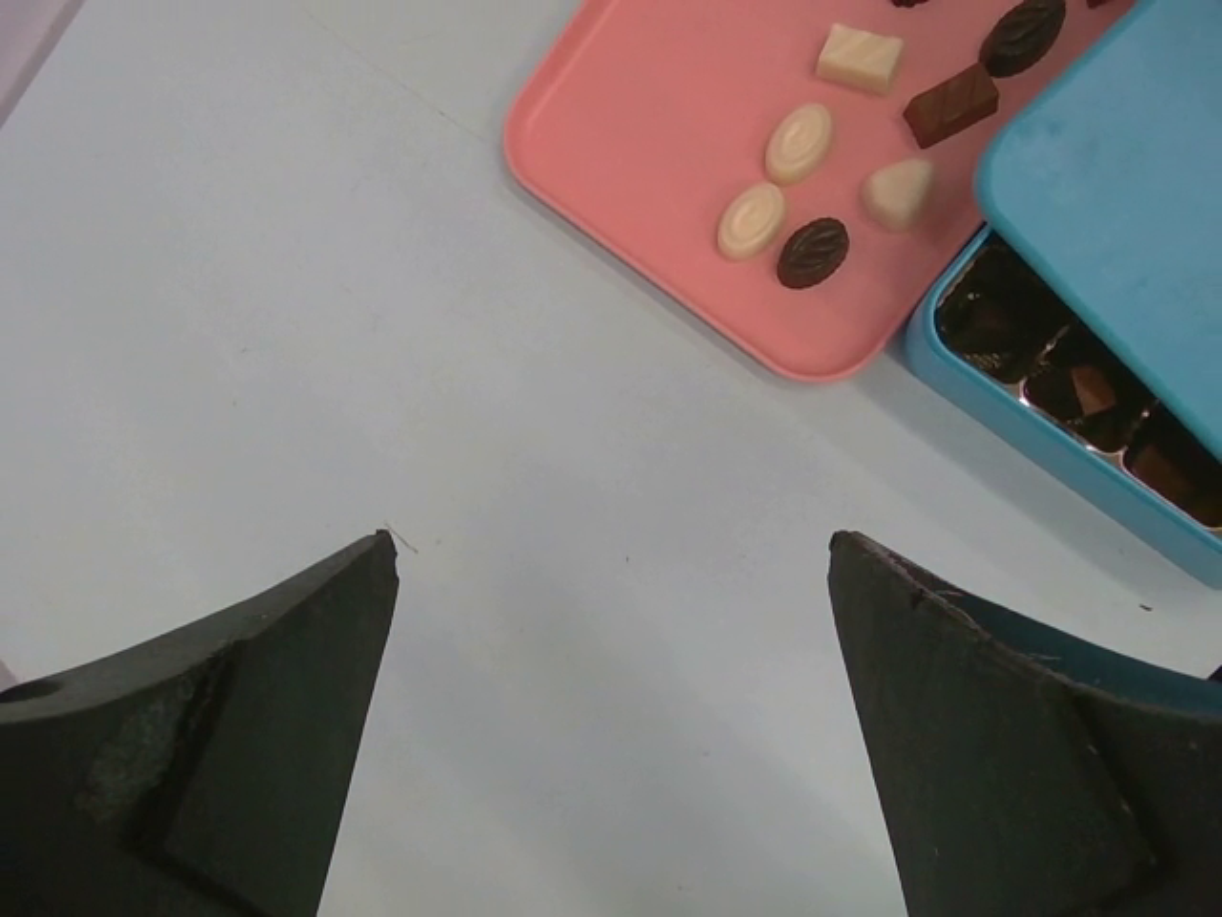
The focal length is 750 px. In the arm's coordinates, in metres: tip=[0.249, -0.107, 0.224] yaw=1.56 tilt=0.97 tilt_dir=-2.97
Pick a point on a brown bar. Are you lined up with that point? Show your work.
Brown bar: at (957, 104)
Where the gripper would land, going straight down: (727, 530)
Error right in the image ≈ 0.106 m
Error up in the image ≈ 0.186 m
Image right, in the arm's axes = (cos(yaw), sin(yaw)) = (cos(1.56), sin(1.56)) = (0.011, 1.000)
Image up, in the arm's axes = (-sin(yaw), cos(yaw)) = (-1.000, 0.011)
Move = error right * image right + error up * image up = 0.106 * (0.011, 1.000) + 0.186 * (-1.000, 0.011) = (-0.185, 0.108) m
Goal = tip + move = (0.249, -0.107) + (-0.185, 0.108) = (0.064, 0.001) m
Length of the move = sqrt((-0.185)^2 + 0.108^2) = 0.214 m
Lined up (within 0.02 m)? 0.214 >= 0.02, so no
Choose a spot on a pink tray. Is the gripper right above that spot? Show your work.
Pink tray: at (646, 115)
Where the gripper would land, going straight down: (727, 530)
Error right in the image ≈ -0.036 m
Error up in the image ≈ 0.206 m
Image right, in the arm's axes = (cos(yaw), sin(yaw)) = (cos(1.56), sin(1.56)) = (0.011, 1.000)
Image up, in the arm's axes = (-sin(yaw), cos(yaw)) = (-1.000, 0.011)
Move = error right * image right + error up * image up = -0.036 * (0.011, 1.000) + 0.206 * (-1.000, 0.011) = (-0.206, -0.034) m
Goal = tip + move = (0.249, -0.107) + (-0.206, -0.034) = (0.043, -0.141) m
Length of the move = sqrt((-0.206)^2 + (-0.034)^2) = 0.209 m
Lined up (within 0.02 m)? 0.209 >= 0.02, so no
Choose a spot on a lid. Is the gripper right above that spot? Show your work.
Lid: at (1100, 182)
Where the gripper would land, going straight down: (727, 530)
Error right in the image ≈ 0.143 m
Error up in the image ≈ 0.125 m
Image right, in the arm's axes = (cos(yaw), sin(yaw)) = (cos(1.56), sin(1.56)) = (0.011, 1.000)
Image up, in the arm's axes = (-sin(yaw), cos(yaw)) = (-1.000, 0.011)
Move = error right * image right + error up * image up = 0.143 * (0.011, 1.000) + 0.125 * (-1.000, 0.011) = (-0.123, 0.144) m
Goal = tip + move = (0.249, -0.107) + (-0.123, 0.144) = (0.126, 0.037) m
Length of the move = sqrt((-0.123)^2 + 0.144^2) = 0.189 m
Lined up (within 0.02 m)? 0.189 >= 0.02, so no
